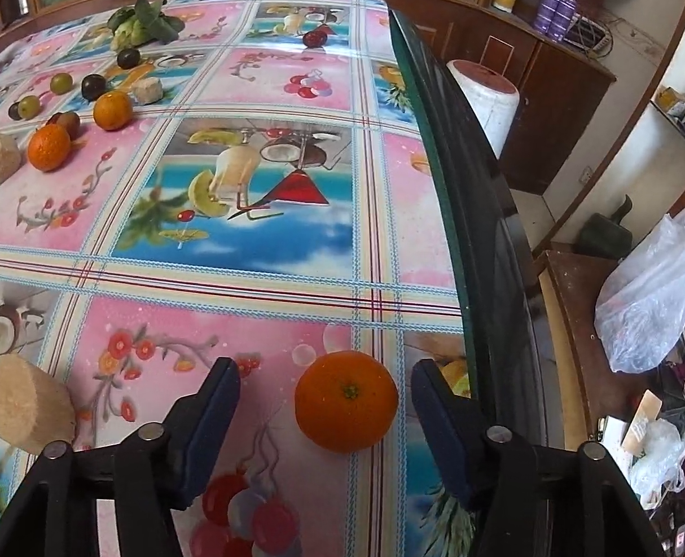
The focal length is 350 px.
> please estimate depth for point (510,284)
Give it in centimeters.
16.5 cm
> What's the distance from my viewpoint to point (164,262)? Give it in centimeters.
14.9 cm
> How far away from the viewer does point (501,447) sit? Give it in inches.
2.7 in
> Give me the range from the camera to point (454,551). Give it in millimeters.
97 mm
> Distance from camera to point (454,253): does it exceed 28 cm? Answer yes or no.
no
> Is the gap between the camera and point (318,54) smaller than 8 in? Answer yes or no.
no
